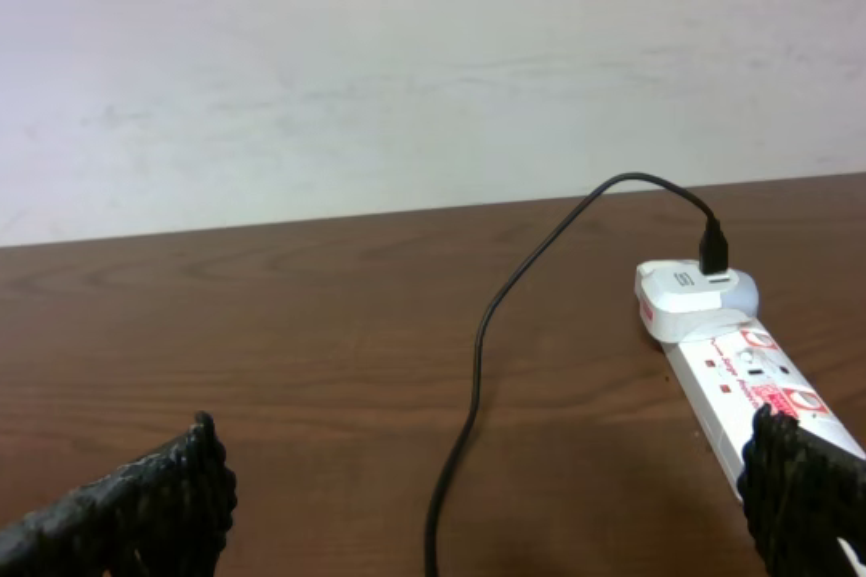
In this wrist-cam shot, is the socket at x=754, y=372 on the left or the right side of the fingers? right
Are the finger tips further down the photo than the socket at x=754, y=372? yes
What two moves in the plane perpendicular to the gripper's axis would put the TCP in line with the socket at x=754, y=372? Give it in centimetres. right by 16.3, down by 10.3
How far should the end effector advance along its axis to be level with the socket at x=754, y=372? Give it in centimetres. 18.8
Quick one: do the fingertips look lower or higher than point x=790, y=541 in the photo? higher
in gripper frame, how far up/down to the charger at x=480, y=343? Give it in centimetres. down by 12.8
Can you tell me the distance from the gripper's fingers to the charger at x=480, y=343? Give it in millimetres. 292
